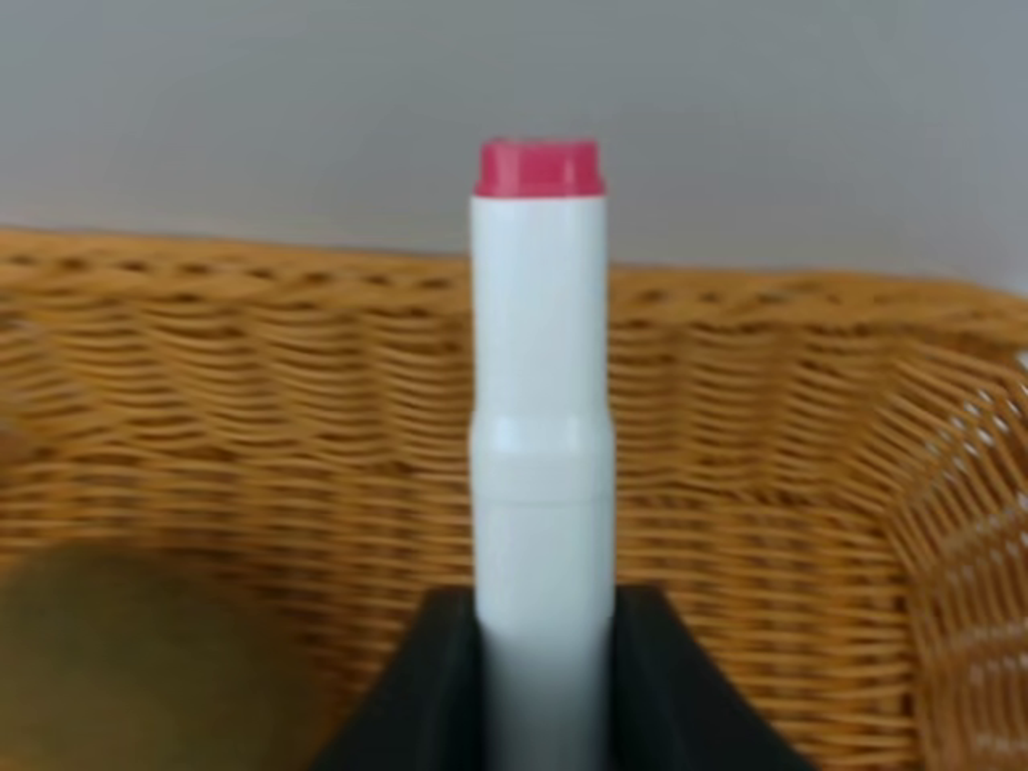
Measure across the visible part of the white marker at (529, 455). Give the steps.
Actual size ≈ 1.5 cm
Edge pixels: (471, 455), (614, 455)
Apparent size = 614 − 471 = 143 px
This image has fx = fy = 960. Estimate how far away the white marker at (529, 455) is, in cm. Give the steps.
Distance from the camera = focal length × actual size ÷ apparent size = 960 × 1.5 ÷ 143 = 10.1 cm
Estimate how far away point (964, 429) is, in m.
0.232
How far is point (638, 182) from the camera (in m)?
0.210
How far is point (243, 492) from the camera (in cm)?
27.3
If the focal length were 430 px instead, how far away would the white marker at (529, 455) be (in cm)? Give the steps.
Distance from the camera = focal length × actual size ÷ apparent size = 430 × 1.5 ÷ 143 = 4.5 cm
